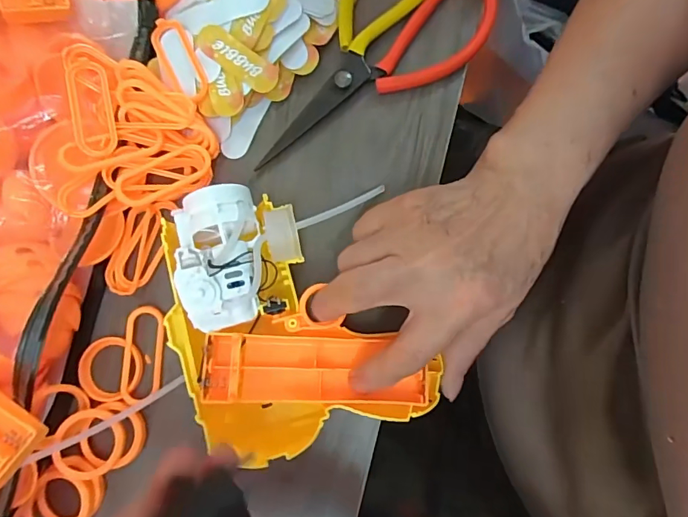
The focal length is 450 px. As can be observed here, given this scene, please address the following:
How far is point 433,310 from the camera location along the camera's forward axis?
0.678 feet

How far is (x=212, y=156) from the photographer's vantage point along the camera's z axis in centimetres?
26.9

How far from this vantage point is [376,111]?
10.71 inches

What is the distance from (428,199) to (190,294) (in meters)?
0.125

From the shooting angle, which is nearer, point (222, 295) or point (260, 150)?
point (222, 295)

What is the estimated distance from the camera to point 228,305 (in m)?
0.225

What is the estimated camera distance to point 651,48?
22.8 centimetres

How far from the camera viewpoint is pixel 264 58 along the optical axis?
0.862ft

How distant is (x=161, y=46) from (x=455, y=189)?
19.4 cm

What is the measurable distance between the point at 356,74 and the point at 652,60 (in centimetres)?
15.4

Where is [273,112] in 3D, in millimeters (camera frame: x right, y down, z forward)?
(-43, -90, 278)

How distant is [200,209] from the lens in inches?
8.83

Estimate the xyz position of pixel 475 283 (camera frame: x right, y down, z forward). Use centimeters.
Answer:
(5.8, 1.1, 20.2)

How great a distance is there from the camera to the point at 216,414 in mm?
221

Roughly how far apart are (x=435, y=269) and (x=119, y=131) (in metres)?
0.189

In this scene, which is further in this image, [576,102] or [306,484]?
[306,484]

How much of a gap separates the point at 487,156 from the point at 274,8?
148mm

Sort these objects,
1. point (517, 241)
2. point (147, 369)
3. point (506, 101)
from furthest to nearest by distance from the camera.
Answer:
point (506, 101)
point (147, 369)
point (517, 241)

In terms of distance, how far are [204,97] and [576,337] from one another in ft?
0.823

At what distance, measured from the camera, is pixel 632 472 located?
0.228 metres

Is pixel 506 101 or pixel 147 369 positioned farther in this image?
pixel 506 101

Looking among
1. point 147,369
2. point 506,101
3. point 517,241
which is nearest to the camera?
point 517,241

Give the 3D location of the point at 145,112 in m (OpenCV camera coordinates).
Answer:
(-0.111, -0.082, 0.255)
